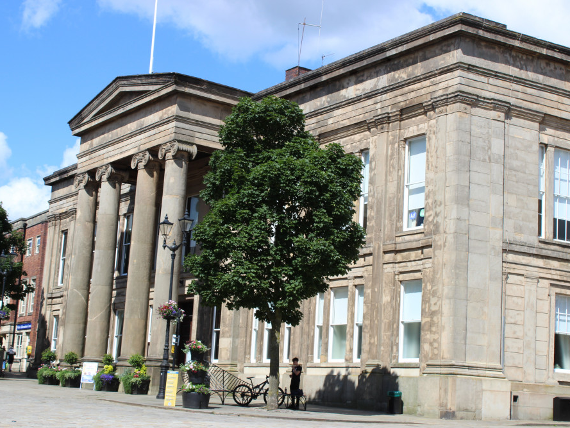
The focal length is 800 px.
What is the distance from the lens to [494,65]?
2560 cm

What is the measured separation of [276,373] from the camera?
22.9 m

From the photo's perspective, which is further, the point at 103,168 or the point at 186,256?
the point at 103,168

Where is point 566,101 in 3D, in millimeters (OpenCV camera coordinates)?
(9414, -3753, 26784)

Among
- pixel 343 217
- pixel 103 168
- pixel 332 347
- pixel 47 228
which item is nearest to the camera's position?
pixel 343 217

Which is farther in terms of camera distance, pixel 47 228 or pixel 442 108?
pixel 47 228

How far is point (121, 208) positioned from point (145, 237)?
458 inches

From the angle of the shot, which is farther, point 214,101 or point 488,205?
point 214,101

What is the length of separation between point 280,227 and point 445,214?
552cm

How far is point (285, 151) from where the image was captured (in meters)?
23.2

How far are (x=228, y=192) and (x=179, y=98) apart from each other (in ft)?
33.5

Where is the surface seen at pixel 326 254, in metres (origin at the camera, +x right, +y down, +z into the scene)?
(1.14, 1.11, 21.85)

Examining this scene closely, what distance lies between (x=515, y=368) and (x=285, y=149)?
9641mm

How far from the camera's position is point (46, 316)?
164 ft

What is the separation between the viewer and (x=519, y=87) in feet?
85.1

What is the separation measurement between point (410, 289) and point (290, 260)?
5.22 m

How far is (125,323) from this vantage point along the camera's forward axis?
33466 mm

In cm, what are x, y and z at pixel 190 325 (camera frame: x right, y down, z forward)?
(-461, 546, 3890)

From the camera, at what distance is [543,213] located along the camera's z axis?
2618 centimetres

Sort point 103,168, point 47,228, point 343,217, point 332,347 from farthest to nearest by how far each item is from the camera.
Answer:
point 47,228
point 103,168
point 332,347
point 343,217

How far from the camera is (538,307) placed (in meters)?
25.1

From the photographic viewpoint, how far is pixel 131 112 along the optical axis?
1431 inches

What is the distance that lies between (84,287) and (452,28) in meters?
22.4
